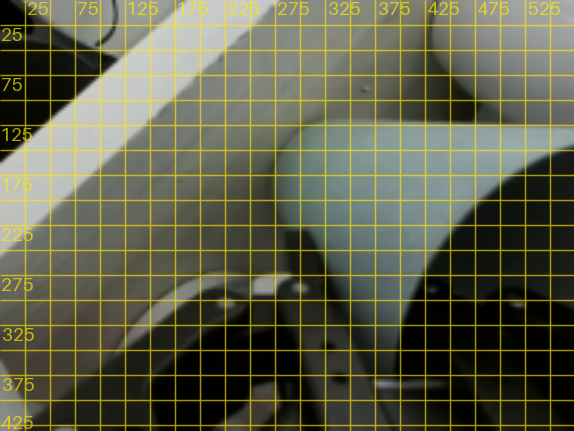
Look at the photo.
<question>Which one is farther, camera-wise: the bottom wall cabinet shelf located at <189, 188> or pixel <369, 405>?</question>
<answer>bottom wall cabinet shelf located at <189, 188></answer>
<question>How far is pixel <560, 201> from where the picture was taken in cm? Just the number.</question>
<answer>16.4</answer>
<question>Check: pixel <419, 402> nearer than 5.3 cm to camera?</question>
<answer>No.</answer>
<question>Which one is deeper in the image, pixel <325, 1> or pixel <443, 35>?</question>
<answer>pixel <443, 35></answer>
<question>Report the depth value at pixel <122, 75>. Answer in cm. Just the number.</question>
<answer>18.2</answer>
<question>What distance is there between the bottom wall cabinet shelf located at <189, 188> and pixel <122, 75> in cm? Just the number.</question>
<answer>4.8</answer>
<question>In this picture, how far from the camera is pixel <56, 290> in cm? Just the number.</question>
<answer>17.6</answer>
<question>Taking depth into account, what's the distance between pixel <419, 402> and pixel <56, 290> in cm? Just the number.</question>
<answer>13.2</answer>
